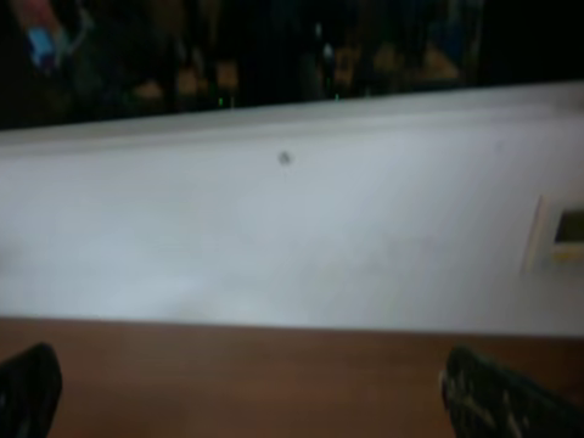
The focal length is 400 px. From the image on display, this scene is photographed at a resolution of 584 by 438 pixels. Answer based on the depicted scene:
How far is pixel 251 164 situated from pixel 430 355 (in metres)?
0.425

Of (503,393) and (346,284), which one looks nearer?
(503,393)

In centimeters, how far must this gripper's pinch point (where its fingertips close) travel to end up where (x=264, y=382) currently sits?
58.7

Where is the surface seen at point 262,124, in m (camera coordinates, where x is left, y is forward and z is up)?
(0.042, 0.542, 0.130)

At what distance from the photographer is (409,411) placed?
0.583 m

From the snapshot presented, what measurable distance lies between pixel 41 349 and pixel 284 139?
48.6 centimetres

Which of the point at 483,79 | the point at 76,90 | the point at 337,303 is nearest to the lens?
the point at 483,79

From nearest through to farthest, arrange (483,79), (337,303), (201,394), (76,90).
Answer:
1. (483,79)
2. (76,90)
3. (201,394)
4. (337,303)

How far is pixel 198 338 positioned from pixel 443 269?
44.0 centimetres

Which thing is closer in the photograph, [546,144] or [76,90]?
[546,144]

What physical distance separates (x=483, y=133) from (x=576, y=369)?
0.399m

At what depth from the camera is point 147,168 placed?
1.931ft

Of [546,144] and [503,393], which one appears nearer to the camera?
[503,393]

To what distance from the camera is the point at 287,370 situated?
65.3 cm

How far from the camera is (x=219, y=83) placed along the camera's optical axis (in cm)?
55.1

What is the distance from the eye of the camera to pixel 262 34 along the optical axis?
0.514 meters

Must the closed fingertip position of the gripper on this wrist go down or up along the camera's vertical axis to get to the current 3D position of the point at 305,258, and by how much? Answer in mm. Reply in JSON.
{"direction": "down", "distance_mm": 30}

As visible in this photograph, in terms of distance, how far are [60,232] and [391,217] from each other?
1.862ft

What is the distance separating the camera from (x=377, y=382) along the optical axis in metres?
0.627

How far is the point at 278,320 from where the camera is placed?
2.404 feet

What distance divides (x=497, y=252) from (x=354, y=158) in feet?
0.851

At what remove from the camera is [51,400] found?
0.283 feet

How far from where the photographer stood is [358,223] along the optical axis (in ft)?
1.989

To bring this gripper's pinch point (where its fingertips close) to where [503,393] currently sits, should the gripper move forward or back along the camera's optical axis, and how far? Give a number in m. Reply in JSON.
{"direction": "back", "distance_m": 0.018}

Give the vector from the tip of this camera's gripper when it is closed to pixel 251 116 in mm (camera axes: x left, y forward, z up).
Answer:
(49, 459, 179)

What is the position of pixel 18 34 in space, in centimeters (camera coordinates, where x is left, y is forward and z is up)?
(40.0, 53.7, 27.1)

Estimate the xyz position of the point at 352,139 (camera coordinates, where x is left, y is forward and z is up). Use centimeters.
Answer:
(-7.9, 53.8, 10.6)
